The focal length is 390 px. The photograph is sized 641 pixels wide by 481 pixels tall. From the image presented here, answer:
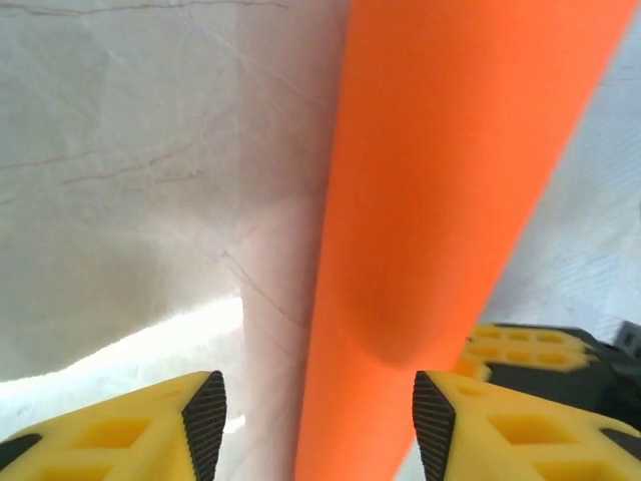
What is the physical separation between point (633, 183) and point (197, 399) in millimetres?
317

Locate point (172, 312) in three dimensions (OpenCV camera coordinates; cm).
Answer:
(-3.8, 1.9, 10.6)

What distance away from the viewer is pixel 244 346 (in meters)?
0.123

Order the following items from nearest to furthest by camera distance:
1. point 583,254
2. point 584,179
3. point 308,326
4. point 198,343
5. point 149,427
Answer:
point 149,427 < point 198,343 < point 308,326 < point 584,179 < point 583,254

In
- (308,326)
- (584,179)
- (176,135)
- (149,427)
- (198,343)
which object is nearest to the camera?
(149,427)

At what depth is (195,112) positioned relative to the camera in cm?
9.2

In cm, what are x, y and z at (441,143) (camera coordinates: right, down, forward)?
(2.7, -2.1, 8.2)

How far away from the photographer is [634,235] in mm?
305

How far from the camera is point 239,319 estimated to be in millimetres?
119

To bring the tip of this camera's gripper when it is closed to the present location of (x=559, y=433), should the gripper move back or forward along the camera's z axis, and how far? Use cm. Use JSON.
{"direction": "back", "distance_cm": 3.0}

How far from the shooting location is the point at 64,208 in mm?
84

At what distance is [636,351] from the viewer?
0.516 ft

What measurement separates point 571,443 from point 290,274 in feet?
0.271

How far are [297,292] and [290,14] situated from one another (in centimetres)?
7.9

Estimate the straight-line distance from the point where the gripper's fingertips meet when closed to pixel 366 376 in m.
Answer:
0.023

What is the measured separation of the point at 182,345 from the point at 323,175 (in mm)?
64

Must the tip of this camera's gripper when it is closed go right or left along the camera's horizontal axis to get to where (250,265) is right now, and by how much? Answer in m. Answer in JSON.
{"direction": "left", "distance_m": 0.019}

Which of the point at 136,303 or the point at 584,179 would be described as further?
the point at 584,179

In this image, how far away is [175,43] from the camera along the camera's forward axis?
0.085 meters

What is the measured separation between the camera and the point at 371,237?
9.6cm

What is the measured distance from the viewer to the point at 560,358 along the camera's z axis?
146mm

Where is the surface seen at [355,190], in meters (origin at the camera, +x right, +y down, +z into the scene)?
(0.010, -0.012, 0.096)

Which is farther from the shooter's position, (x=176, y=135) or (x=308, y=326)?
(x=308, y=326)

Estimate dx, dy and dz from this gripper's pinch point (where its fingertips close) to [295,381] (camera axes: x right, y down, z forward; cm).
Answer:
(-0.8, 1.5, 4.9)

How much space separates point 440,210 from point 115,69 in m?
0.076

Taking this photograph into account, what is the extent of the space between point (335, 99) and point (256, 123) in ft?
0.084

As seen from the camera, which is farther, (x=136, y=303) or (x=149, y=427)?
(x=136, y=303)
